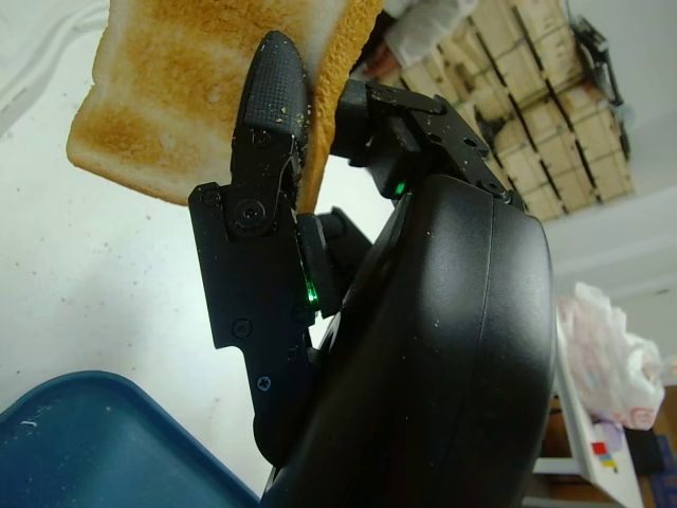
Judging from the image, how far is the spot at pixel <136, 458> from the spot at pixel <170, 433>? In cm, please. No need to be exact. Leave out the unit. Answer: 2
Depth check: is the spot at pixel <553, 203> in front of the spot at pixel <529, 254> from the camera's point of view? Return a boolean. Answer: False
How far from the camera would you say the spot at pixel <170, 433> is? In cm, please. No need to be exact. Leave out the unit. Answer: 17
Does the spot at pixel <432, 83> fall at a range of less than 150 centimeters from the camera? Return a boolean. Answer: False
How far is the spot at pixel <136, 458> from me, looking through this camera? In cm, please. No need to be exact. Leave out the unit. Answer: 16
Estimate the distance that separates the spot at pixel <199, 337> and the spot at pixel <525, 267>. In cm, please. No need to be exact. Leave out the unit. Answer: 20
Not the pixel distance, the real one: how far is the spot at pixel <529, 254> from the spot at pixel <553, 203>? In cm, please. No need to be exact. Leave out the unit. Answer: 371
